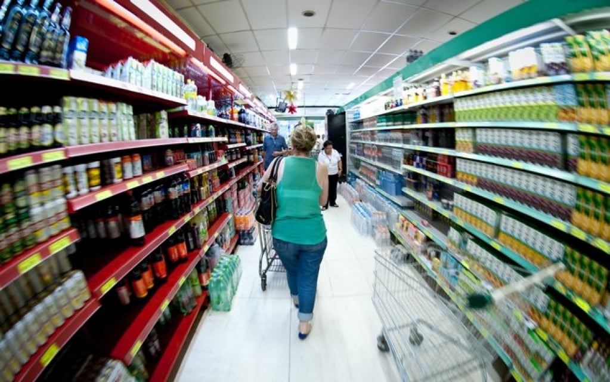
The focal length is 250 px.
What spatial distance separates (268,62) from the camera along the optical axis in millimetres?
6953

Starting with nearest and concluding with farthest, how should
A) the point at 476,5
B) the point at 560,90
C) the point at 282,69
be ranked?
the point at 560,90, the point at 476,5, the point at 282,69

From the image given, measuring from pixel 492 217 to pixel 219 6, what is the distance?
466cm

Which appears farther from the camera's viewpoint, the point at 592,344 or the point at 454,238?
the point at 454,238

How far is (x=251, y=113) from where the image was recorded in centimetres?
536

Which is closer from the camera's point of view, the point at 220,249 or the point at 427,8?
the point at 220,249

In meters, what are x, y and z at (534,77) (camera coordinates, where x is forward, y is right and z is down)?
(1.57, 1.47, -0.73)

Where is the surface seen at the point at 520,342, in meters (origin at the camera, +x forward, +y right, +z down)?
(1.54, 1.36, 0.95)

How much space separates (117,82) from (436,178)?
2.84 m

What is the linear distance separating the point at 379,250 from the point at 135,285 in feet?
9.24

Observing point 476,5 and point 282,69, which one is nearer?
point 476,5

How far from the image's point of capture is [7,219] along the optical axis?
2.86ft

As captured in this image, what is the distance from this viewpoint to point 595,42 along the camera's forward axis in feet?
4.13

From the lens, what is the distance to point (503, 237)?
6.13ft

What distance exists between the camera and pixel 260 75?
8211 millimetres

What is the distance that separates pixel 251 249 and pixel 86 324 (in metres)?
2.40

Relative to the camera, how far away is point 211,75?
288 centimetres

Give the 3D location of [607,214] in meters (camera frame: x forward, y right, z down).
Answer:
(1.22, 1.51, 0.12)

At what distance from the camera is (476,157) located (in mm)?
2068

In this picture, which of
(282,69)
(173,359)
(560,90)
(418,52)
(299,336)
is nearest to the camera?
(560,90)

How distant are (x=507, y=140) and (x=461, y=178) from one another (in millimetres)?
561

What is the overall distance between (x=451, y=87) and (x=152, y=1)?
256 cm

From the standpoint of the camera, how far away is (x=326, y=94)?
1238cm
